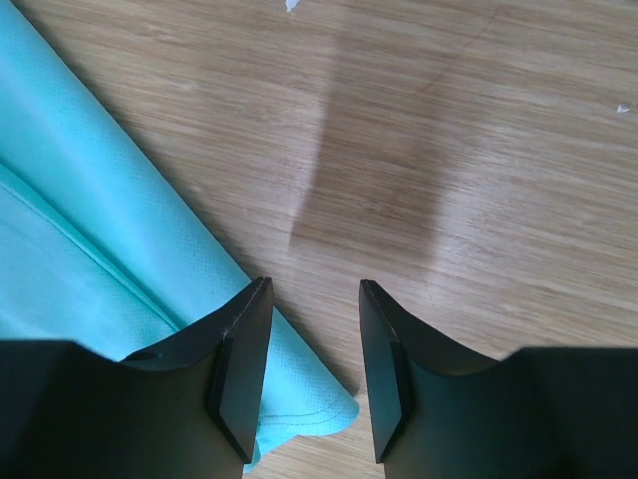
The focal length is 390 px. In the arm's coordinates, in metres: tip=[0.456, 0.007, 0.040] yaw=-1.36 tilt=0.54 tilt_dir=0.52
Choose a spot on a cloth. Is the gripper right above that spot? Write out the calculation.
Cloth: at (110, 263)
Going straight down, the gripper lands at: (324, 261)
Offset right in the image: about -0.101 m
Offset up in the image: about -0.007 m
Image right, in the arm's axes = (cos(yaw), sin(yaw)) = (cos(-1.36), sin(-1.36)) = (0.209, -0.978)
Image up, in the arm's axes = (-sin(yaw), cos(yaw)) = (0.978, 0.209)
Move = offset right * image right + offset up * image up = -0.101 * (0.209, -0.978) + (-0.007) * (0.978, 0.209) = (-0.028, 0.097) m
Target = tip + move = (0.456, 0.007) + (-0.028, 0.097) = (0.428, 0.104) m
Length of the move = sqrt((-0.028)^2 + 0.097^2) = 0.101 m
Lined up (within 0.02 m)? 0.101 >= 0.02, so no
